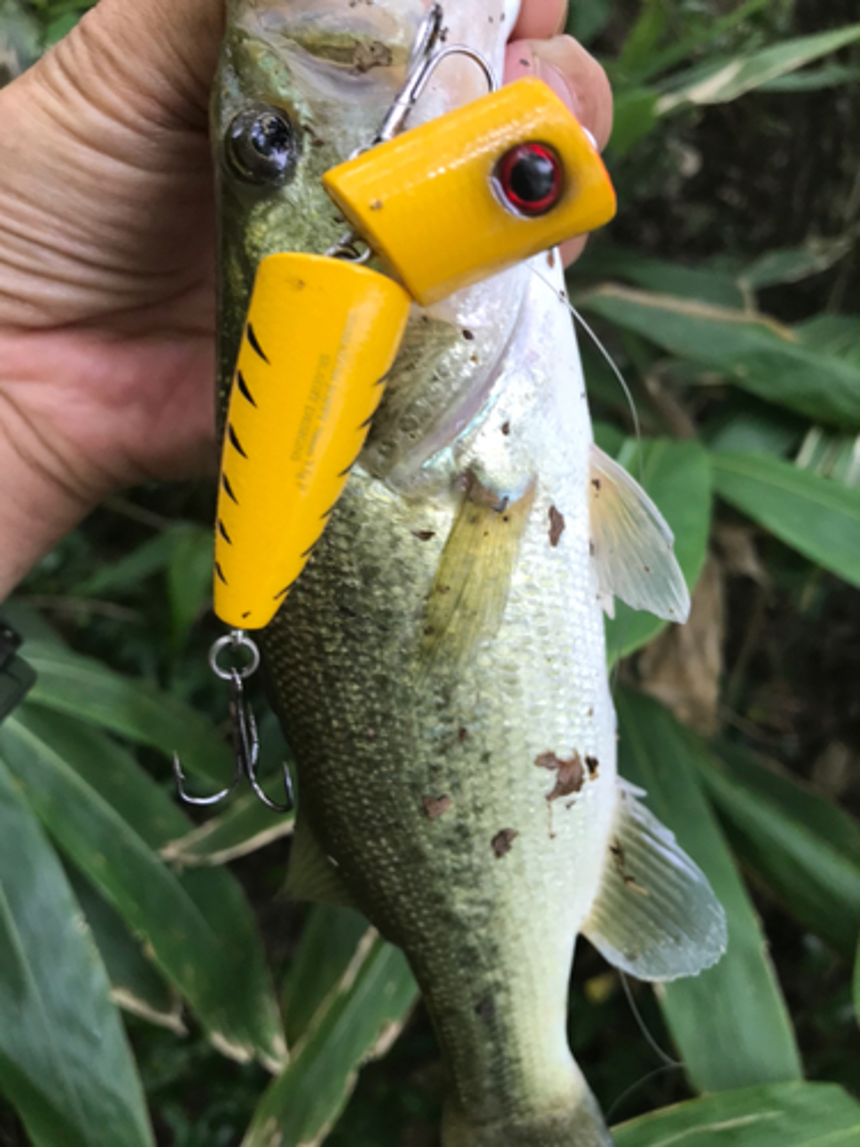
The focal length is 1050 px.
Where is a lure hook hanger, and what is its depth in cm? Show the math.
Position in the image: (237, 728)
Edges: (235, 629), (235, 787)
Size in the image = 787 - 629 = 158 px
Actual size ≈ 2.9 cm
Depth = focal length * actual size / size in the image = 1050 * 2.9 / 158 = 19.3 cm
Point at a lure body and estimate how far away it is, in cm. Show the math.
Position in the image: (299, 420)
Edges: (239, 627), (340, 264)
Size in the image = sqrt((340 - 239)^2 + (627 - 264)^2) = 377 px
Actual size ≈ 5.4 cm
Depth = focal length * actual size / size in the image = 1050 * 5.4 / 377 = 15.0 cm
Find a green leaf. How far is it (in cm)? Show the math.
Position in the image: (741, 980)
Edges: (650, 700), (751, 1081)
Size in the image = sqrt((751 - 650)^2 + (1081 - 700)^2) = 394 px
Actual size ≈ 9.8 cm
Depth = focal length * actual size / size in the image = 1050 * 9.8 / 394 = 26.1 cm
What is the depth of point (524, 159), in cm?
14.2
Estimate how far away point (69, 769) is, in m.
0.312
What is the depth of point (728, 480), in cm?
28.2
